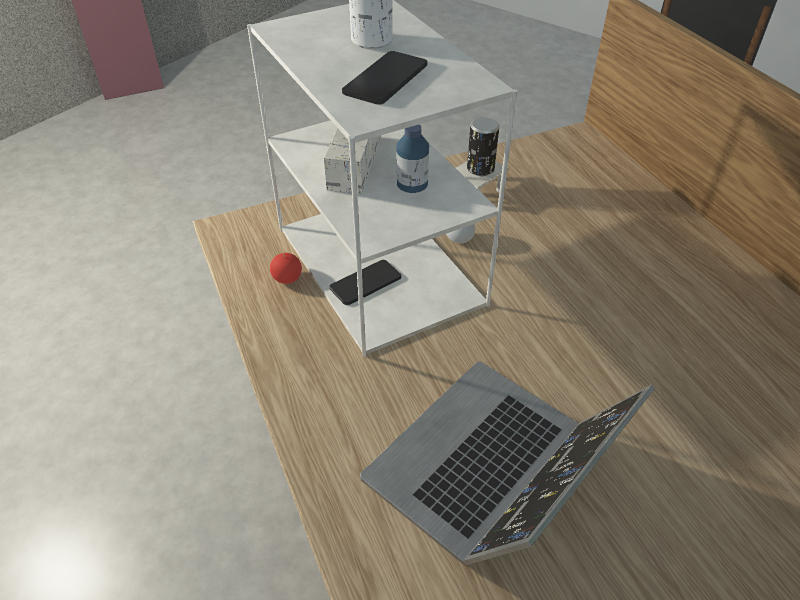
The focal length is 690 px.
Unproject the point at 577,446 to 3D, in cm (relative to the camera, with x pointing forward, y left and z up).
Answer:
(105.7, -27.3, -22.5)

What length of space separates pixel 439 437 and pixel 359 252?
1.123ft

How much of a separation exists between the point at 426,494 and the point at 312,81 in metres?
0.68

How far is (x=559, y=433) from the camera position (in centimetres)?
117.8

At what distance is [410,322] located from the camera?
136.4 centimetres

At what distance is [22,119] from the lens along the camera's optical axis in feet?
11.59

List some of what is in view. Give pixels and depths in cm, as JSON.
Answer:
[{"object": "phone", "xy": [371, 281], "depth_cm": 143.5}, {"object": "can", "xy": [482, 146], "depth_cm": 156.2}]

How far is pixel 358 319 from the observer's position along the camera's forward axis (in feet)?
4.49

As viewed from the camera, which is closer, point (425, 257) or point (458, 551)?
point (458, 551)

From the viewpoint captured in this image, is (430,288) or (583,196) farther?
(583,196)

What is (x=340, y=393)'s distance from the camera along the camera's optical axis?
1253 millimetres

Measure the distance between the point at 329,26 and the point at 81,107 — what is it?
300.2 cm

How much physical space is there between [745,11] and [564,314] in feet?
6.67

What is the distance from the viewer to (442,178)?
51.54 inches

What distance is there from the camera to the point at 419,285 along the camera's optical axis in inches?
56.64

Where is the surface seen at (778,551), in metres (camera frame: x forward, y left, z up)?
(1.042, -0.573, -0.381)

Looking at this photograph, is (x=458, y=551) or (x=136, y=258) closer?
(x=458, y=551)

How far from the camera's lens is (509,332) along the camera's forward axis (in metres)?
1.36
